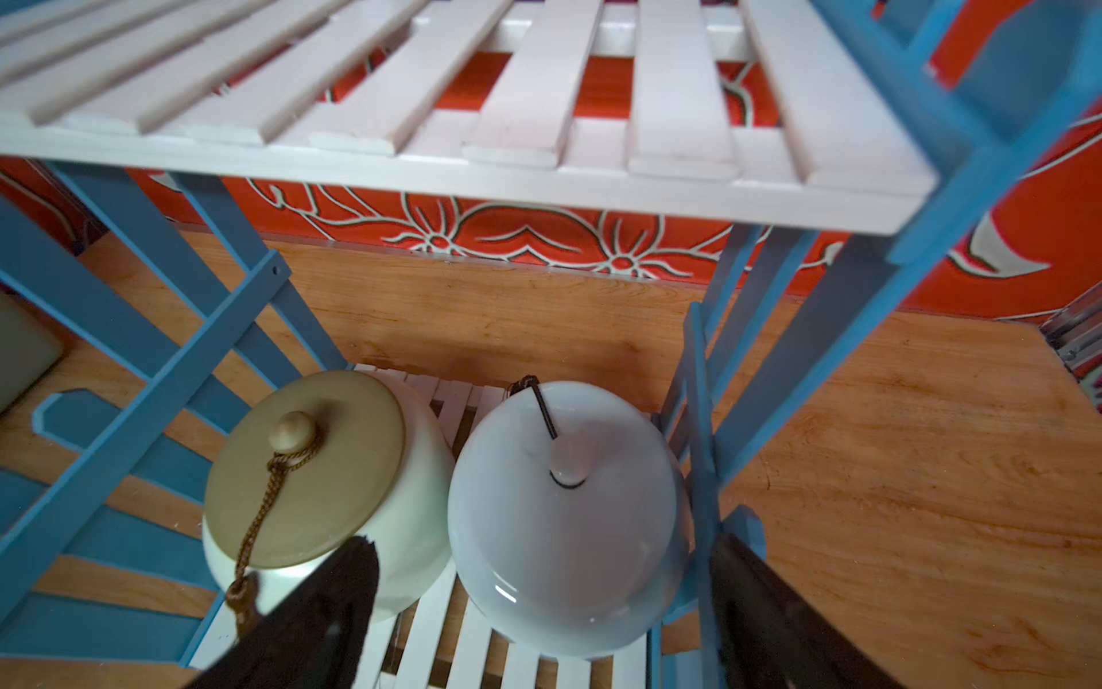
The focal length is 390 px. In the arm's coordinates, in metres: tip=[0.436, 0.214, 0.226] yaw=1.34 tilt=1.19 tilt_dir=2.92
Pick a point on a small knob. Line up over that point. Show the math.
Small knob: pixel (293, 432)
Going straight down, the gripper lands at: (547, 610)
Offset right in the picture ≈ -0.122 m
Offset up in the picture ≈ 0.064 m
Picture right, in the arm's axes = (cos(yaw), sin(yaw)) = (cos(1.34), sin(1.34)) = (0.229, 0.973)
Picture up, in the arm's axes = (-sin(yaw), cos(yaw)) = (-0.973, 0.229)
Move = offset right × picture right + offset up × picture up = -0.122 × (0.229, 0.973) + 0.064 × (-0.973, 0.229) = (-0.090, -0.104) m
Target = tip + move = (0.436, 0.214) + (-0.090, -0.104) = (0.346, 0.110) m
Distance to move = √((-0.090)² + (-0.104)²) = 0.138 m
Lined up to begin with (within 0.02 m)? 0.138 ≥ 0.02, so no
